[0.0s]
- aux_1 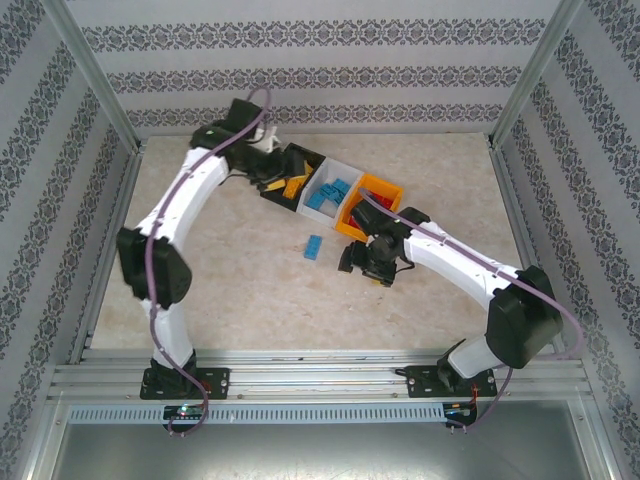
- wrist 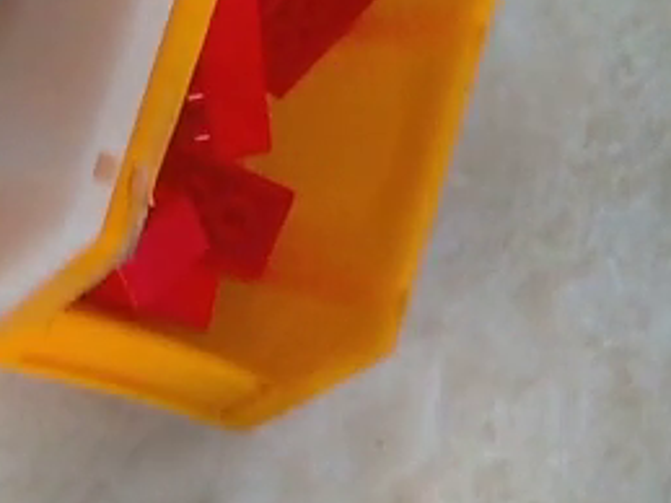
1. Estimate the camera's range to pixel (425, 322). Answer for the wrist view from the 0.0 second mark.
about 473 millimeters
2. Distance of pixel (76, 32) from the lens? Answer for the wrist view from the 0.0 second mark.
about 252 millimeters
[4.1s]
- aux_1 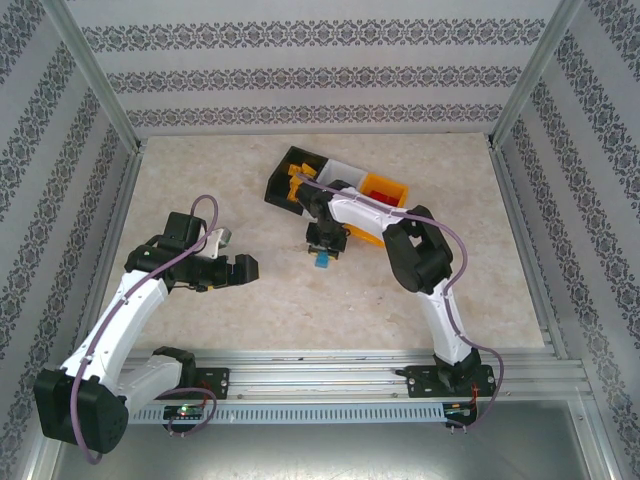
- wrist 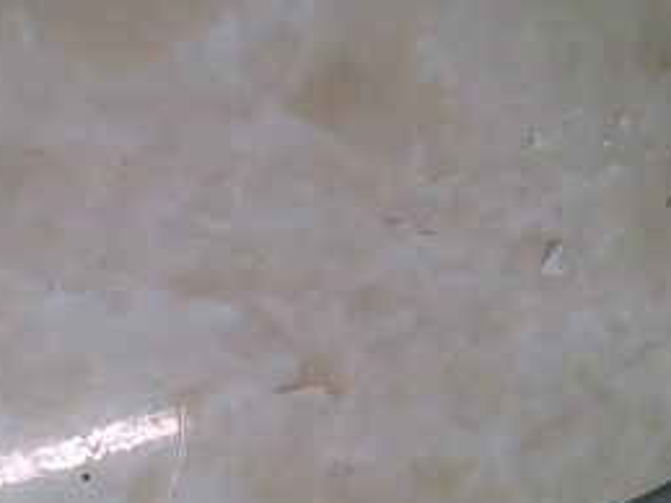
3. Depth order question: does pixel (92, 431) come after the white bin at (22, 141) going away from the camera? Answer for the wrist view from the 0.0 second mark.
yes
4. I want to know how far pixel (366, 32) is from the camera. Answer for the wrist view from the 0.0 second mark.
about 361 millimeters
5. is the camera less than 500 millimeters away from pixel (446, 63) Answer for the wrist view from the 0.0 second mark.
yes
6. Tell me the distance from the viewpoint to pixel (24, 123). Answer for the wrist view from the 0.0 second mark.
about 255 millimeters
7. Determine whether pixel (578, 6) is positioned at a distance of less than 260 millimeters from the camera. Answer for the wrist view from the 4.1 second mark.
no
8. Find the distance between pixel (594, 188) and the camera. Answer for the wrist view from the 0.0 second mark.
about 568 millimeters
